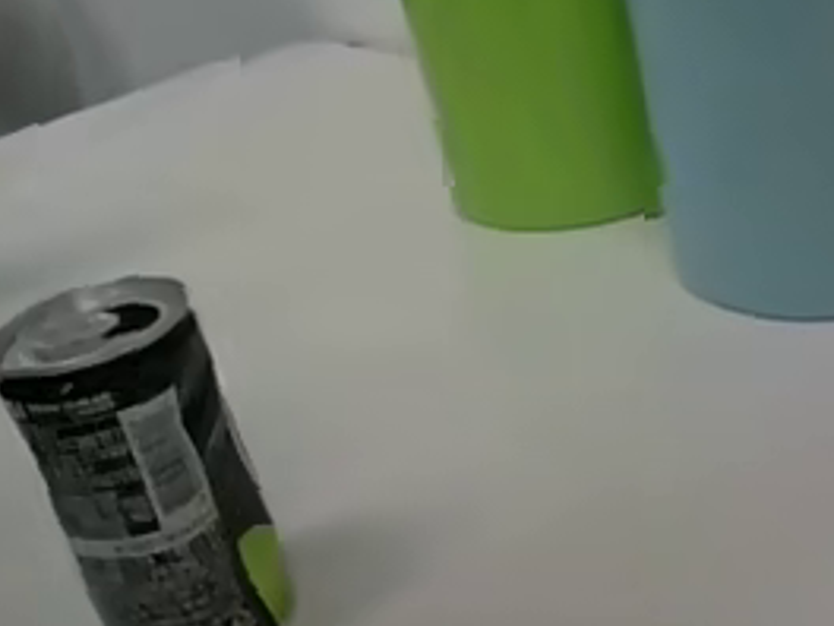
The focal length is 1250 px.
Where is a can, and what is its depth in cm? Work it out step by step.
Position in the image: (143, 478)
Endpoints: (57, 516), (241, 442)
Apparent size = sqrt((241 - 57)^2 + (516 - 442)^2) = 198 px
Actual size ≈ 5.1 cm
Depth = focal length * actual size / apparent size = 1250 * 5.1 / 198 = 32.2 cm
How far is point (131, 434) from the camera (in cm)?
30.9
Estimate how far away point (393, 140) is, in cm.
77.5
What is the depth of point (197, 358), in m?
0.324
